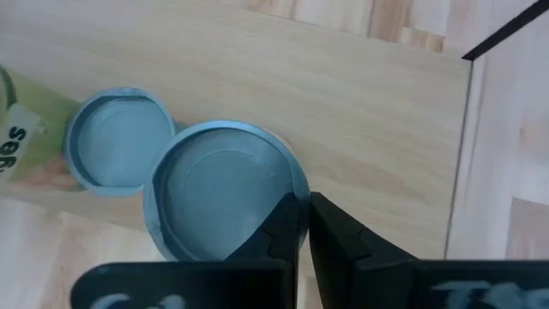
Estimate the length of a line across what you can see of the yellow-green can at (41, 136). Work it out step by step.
Real span ≈ 6.2 cm
Endpoints: (41, 86), (41, 189)
Span in the image = 189 - 86 = 103 px
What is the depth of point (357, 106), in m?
0.22
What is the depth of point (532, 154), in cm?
26.0
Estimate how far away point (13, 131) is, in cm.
12.9
